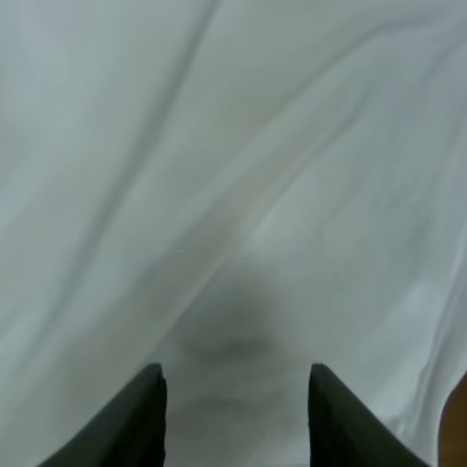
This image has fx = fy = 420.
(1) Is the broad white sheet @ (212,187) located on the left relative to the gripper in this image?
Solution: Yes
(2) how far forward must the claw go to be level with the broad white sheet
Solution: 152 millimetres
